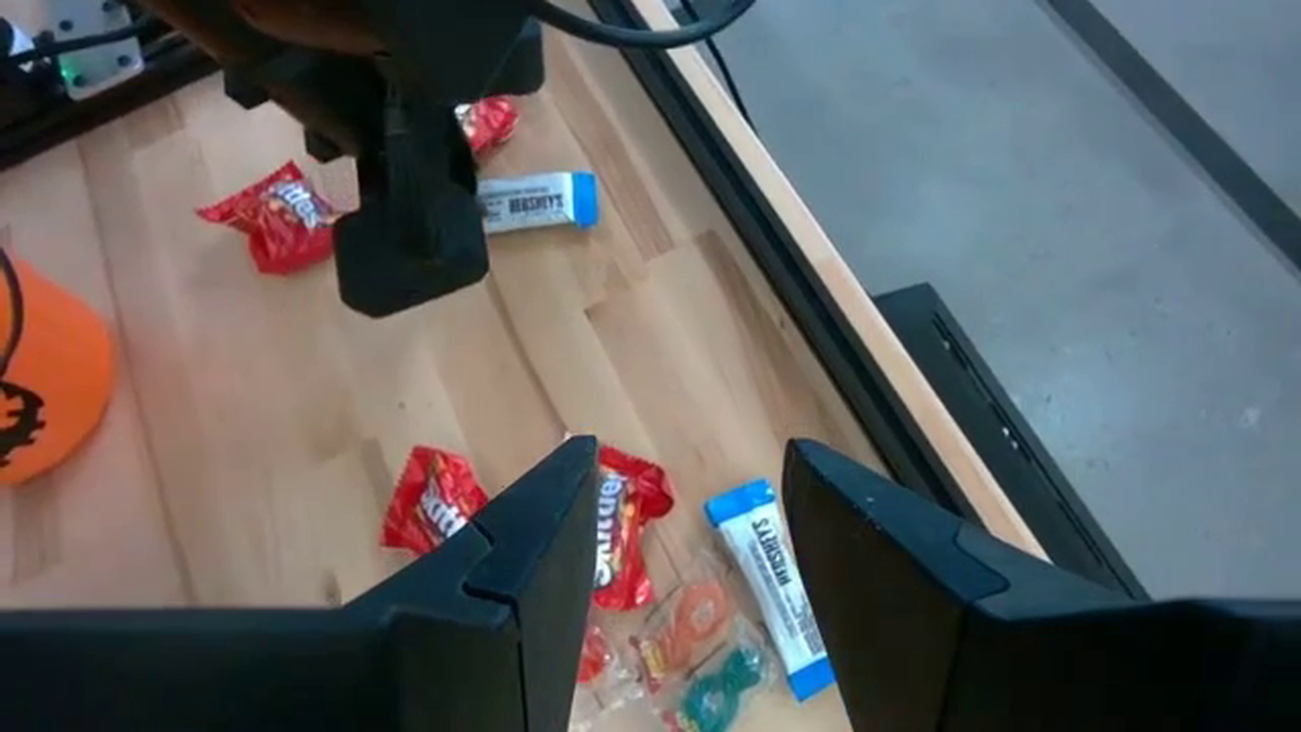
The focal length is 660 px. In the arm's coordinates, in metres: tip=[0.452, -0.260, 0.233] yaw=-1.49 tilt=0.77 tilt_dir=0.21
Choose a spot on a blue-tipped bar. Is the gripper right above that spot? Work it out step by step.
Blue-tipped bar: at (771, 570)
Going straight down, the gripper lands at: (726, 582)
Offset right in the image ≈ 0.021 m
Offset up in the image ≈ 0.004 m
Image right, in the arm's axes = (cos(yaw), sin(yaw)) = (cos(-1.49), sin(-1.49)) = (0.081, -0.997)
Image up, in the arm's axes = (-sin(yaw), cos(yaw)) = (0.997, 0.081)
Move = offset right * image right + offset up * image up = 0.021 * (0.081, -0.997) + 0.004 * (0.997, 0.081) = (0.006, -0.021) m
Target = tip + move = (0.452, -0.260) + (0.006, -0.021) = (0.458, -0.281) m
Distance to move = sqrt(0.006^2 + (-0.021)^2) = 0.022 m
Lined up (within 0.02 m)? 0.022 >= 0.02, so no
